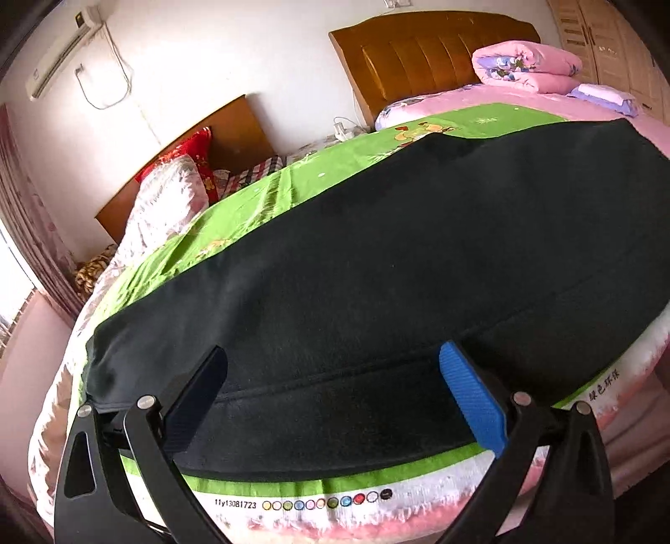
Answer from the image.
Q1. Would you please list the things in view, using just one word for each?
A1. Headboards, pillows, curtain, blanket, cloth, sheets, wardrobe, gripper, wall, window

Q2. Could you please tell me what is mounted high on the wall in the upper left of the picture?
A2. A white air conditioner

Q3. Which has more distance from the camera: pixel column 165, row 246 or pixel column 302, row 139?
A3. In this photo, of pixel column 302, row 139 and pixel column 165, row 246, the more distant one is pixel column 302, row 139.

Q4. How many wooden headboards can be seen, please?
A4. Two headboards

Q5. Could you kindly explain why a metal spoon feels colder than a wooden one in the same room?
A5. Metal conducts heat away from your hand faster than wood does, so it feels colder at the same temperature.

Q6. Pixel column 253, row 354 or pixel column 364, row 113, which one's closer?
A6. Between pixel column 364, row 113 and pixel column 253, row 354, the one that comes first in depth is pixel column 253, row 354.

